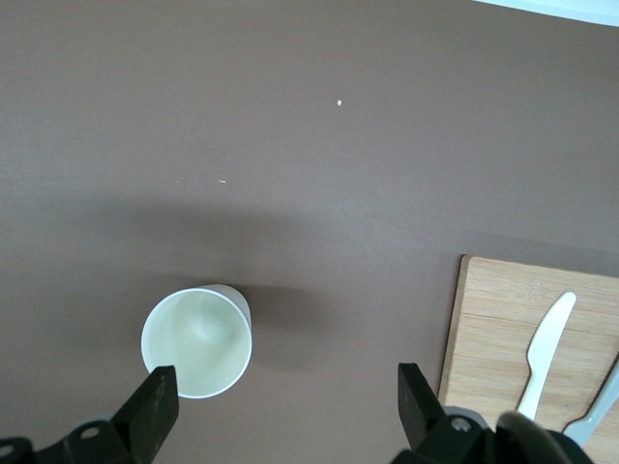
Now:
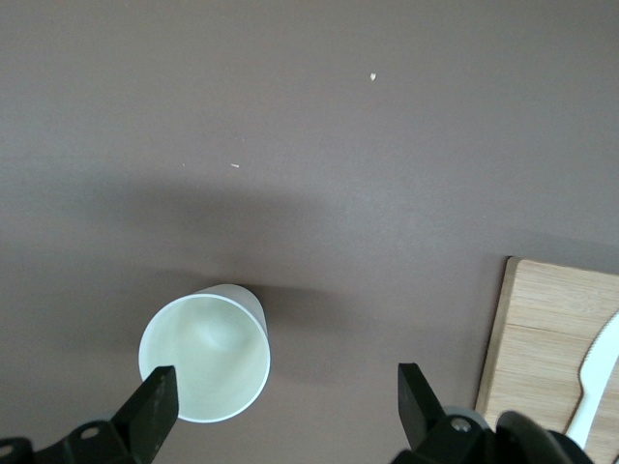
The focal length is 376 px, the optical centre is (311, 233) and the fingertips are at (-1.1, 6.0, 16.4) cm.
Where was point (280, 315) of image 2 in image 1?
[263, 310]
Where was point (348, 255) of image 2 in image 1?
[322, 257]
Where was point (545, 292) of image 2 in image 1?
[495, 284]
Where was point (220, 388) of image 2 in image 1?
[209, 372]
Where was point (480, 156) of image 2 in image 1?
[434, 168]
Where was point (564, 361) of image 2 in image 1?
[513, 344]
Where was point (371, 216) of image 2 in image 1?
[342, 222]
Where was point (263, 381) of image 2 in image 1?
[246, 363]
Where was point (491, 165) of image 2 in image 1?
[445, 176]
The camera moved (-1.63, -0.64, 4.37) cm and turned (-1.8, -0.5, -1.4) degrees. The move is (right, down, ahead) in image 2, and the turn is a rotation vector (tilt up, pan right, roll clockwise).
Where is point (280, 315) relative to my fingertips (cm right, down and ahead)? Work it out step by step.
In image 1: (263, 310)
Lens distortion: small
Corrected for the turn = (263, 310) rotated by (1.8, 0.5, 1.4) degrees = (265, 297)
Parallax in y = 297 - 315 = -18 px
Pixels from centre = 297 - 233 = 64 px
Depth = (focal length * move down - pixels from centre * move ahead) / parallax = (376 * (-0.64) - 64 * 4.37) / (-18) = (-240.64 - 279.68) / (-18) = -520.32 / (-18) = 28.9 cm
Right of the camera = (x - centre x) * depth / focal length = (280 - 311) * 28.9 / 376 = -2.4 cm
Down from the camera = (y - centre y) * depth / focal length = (315 - 233) * 28.9 / 376 = 6.3 cm
Offset = (right, down, depth) - fingertips = (-2.4, 6.3, 28.9) - (-1.1, 6.0, 16.4) = (-1.3, 0.3, 12.5) cm
Between the fingers? no
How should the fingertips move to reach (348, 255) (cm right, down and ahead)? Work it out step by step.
In image 1: (322, 257)
Lens distortion: small
Corrected for the turn = (322, 257) rotated by (1.8, 0.5, 1.4) degrees = (325, 245)
Parallax in x = 325 - 348 = -23 px
Pixels from centre = 325 - 311 = 14 px
Depth = (focal length * move right - pixels from centre * move ahead) / parallax = (376 * (-1.63) - 14 * 4.37) / (-23) = (-612.88 - 61.18) / (-23) = -674.06 / (-23) = 29.3 cm
Right of the camera = (x - centre x) * depth / focal length = (348 - 311) * 29.3 / 376 = 2.9 cm
Down from the camera = (y - centre y) * depth / focal length = (255 - 233) * 29.3 / 376 = 1.7 cm
Offset = (right, down, depth) - fingertips = (2.9, 1.7, 29.3) - (-1.1, 6.0, 16.4) = (4.0, -4.3, 12.9) cm
Between the fingers? no
